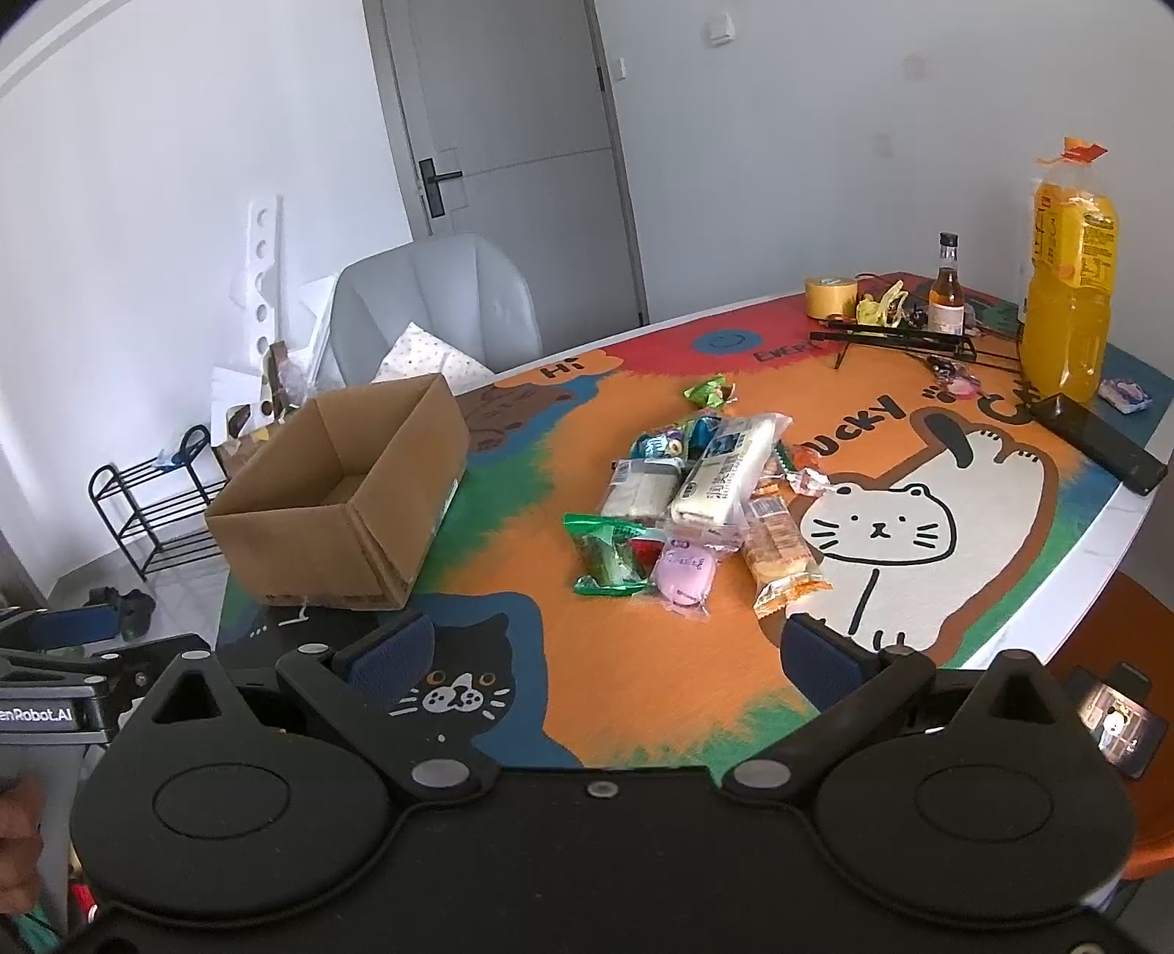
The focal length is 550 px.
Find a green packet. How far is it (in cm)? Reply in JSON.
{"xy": [617, 551], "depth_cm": 35.4}
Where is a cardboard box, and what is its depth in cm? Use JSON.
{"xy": [332, 514], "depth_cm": 32.7}
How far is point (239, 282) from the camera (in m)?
1.622
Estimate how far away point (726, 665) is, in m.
0.303
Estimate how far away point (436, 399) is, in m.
0.466
